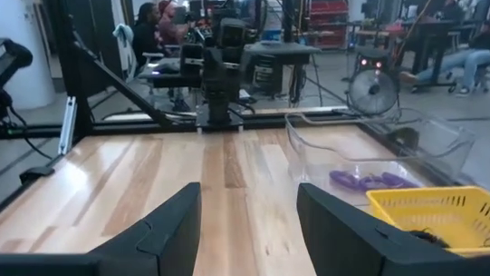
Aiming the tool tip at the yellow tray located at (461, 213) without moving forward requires 30.6 centimeters right and 16.9 centimeters down.
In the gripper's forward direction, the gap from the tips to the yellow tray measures 23.4 centimeters.
